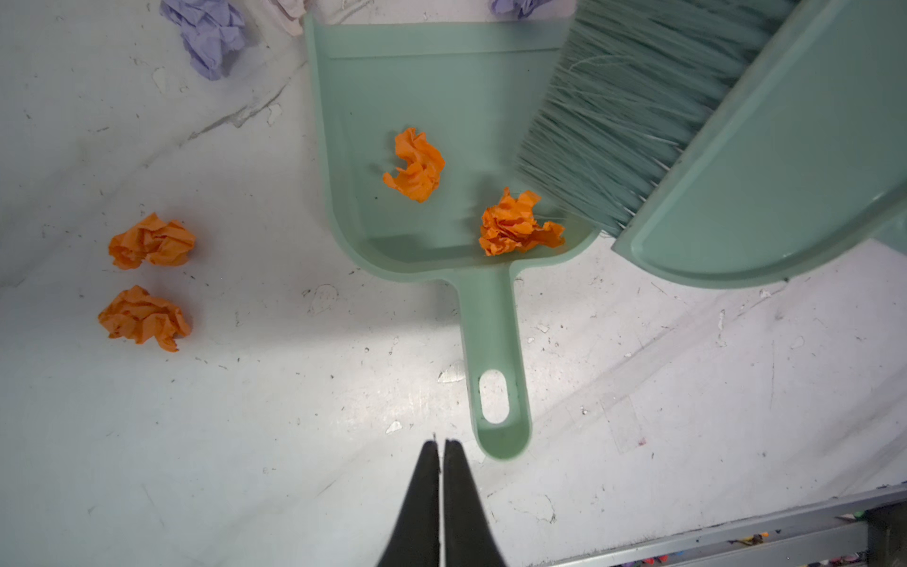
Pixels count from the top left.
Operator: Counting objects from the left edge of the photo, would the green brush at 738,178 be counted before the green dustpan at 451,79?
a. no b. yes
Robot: a. no
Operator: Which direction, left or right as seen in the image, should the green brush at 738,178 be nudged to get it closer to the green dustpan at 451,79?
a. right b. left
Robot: b. left
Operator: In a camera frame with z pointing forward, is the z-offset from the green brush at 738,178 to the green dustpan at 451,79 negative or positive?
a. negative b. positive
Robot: b. positive
